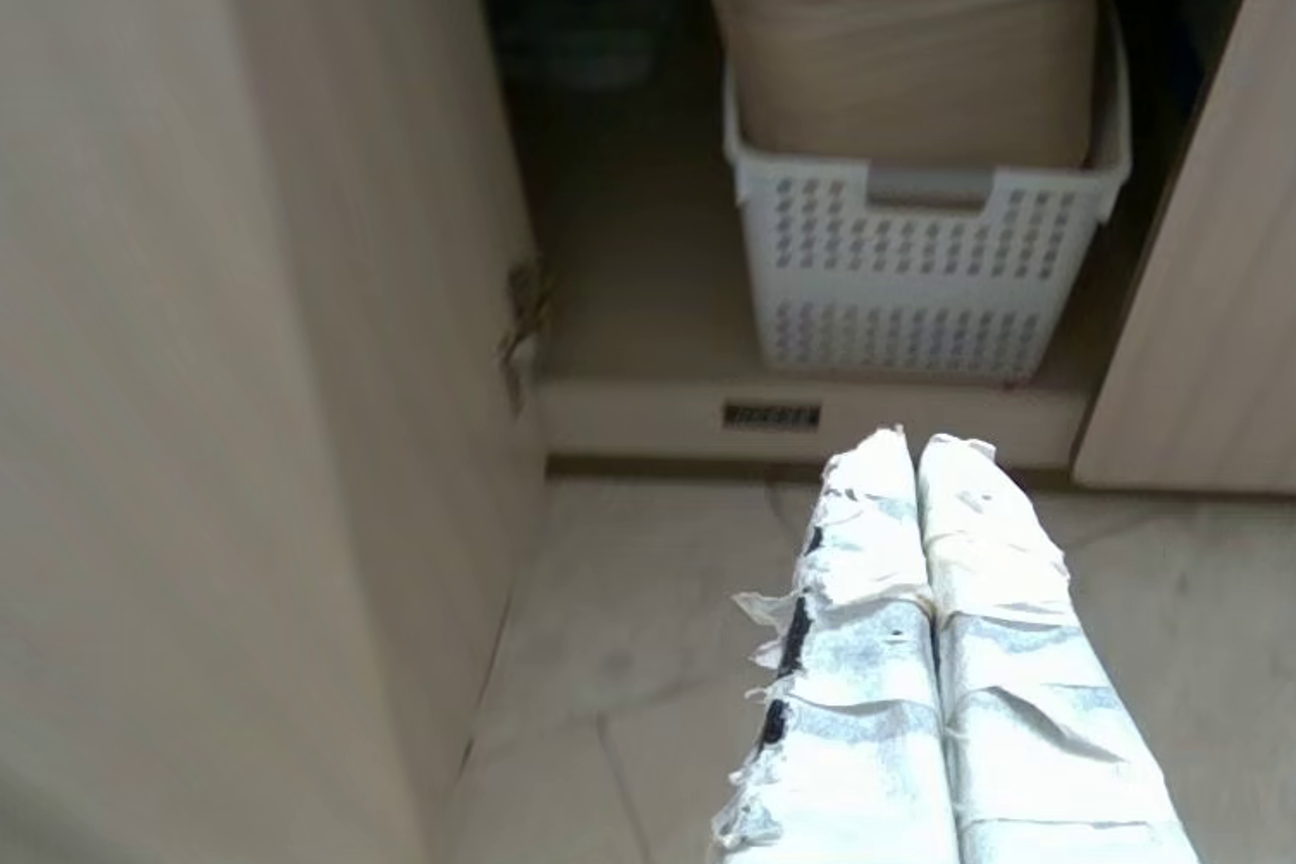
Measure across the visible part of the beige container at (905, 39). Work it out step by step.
Real size ≈ 23.4 cm
Opposite edges: (725, 39), (1097, 39)
Size in the image = 1097 − 725 = 372 px
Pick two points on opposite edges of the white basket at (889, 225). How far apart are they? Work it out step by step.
Real size ≈ 25.0 cm
Opposite edges: (746, 246), (1116, 194)
Size in the image = √((1116 − 746)² + (246 − 194)²) = 374 px
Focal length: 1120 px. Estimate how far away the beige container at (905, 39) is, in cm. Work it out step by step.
Distance from the camera = focal length × real size ÷ size in the image = 1120 × 23.4 ÷ 372 = 70.5 cm
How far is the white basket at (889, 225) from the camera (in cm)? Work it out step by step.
Distance from the camera = focal length × real size ÷ size in the image = 1120 × 25.0 ÷ 374 = 74.9 cm
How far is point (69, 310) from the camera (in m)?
0.355
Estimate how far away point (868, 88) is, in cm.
69.0
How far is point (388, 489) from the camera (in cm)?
58.3
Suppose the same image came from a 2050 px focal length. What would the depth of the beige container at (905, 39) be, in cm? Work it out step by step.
Distance from the camera = focal length × real size ÷ size in the image = 2050 × 23.4 ÷ 372 = 129.0 cm
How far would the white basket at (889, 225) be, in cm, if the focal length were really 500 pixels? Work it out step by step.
Distance from the camera = focal length × real size ÷ size in the image = 500 × 25.0 ÷ 374 = 33.4 cm
